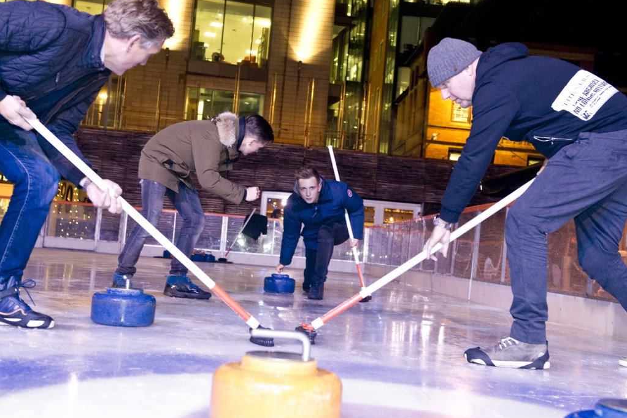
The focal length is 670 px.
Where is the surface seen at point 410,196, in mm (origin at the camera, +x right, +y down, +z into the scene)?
(2622, -333, 18154)

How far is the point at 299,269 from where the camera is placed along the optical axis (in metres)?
14.8

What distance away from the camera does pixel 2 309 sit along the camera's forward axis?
110 inches

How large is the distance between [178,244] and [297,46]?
1665 centimetres

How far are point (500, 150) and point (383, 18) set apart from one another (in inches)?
467

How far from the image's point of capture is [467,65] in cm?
286

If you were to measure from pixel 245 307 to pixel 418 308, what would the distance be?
1979 millimetres

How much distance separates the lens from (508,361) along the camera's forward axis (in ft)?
9.44

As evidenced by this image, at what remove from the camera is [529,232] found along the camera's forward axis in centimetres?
284

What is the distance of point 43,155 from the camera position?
2944 millimetres

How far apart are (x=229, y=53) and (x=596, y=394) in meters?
20.2

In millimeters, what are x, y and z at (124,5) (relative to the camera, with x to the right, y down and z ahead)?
(-726, -784, 2550)

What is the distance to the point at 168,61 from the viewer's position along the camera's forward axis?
2024 cm

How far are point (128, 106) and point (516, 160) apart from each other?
12.4 meters

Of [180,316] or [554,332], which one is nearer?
[180,316]

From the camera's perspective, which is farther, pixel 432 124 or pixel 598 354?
pixel 432 124

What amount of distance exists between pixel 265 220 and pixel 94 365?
1055 centimetres

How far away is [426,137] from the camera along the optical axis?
22630mm

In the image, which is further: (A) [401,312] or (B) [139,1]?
(A) [401,312]

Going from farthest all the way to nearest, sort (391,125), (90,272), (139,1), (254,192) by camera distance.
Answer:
(391,125), (90,272), (254,192), (139,1)

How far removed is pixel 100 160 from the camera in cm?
1718

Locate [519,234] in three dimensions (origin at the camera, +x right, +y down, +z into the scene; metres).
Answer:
(0.88, 0.11, 2.87)

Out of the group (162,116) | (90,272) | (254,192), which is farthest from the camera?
(162,116)
